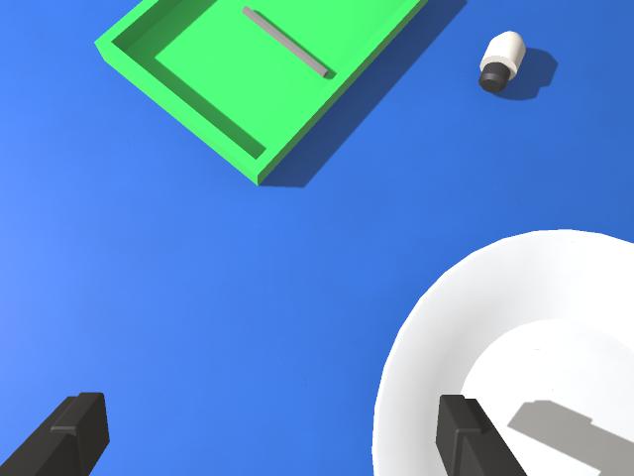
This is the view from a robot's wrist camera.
required vertical fingertip shift to the driver bit, wrist frame: 12.4 cm up
the tray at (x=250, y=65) left/right from fingers: 2.7 cm left
side offset from the jaws to the plate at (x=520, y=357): 12.8 cm right
